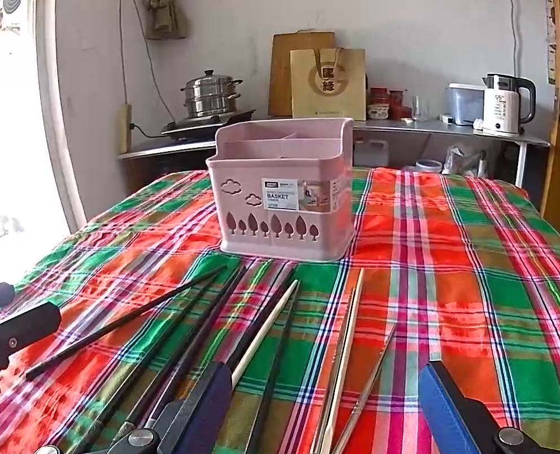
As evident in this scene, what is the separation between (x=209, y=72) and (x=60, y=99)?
0.684 metres

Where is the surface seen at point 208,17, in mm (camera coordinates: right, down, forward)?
(-417, -1152, 1625)

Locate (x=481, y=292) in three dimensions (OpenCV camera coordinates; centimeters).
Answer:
(18.0, 5.5, 27.2)

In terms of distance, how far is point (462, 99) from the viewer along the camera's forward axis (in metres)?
1.261

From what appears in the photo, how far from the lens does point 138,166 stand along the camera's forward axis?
5.439 feet

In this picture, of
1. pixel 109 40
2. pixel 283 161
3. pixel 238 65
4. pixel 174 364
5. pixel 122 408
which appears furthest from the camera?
pixel 238 65

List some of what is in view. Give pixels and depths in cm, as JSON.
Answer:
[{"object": "pink utensil basket", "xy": [286, 194], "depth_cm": 35.0}]

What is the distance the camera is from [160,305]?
317 mm

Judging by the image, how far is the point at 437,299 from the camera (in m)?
0.276

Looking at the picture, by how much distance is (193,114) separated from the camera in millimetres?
1529

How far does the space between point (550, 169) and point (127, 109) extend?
6.042ft

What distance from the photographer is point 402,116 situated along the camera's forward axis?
1.461 m

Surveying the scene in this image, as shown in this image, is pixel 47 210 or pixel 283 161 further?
pixel 47 210

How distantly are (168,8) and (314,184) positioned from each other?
1.824 m

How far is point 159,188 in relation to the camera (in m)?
0.707

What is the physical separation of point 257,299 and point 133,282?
15.4 cm

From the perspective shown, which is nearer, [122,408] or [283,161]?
[122,408]

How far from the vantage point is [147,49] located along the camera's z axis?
1.577 metres
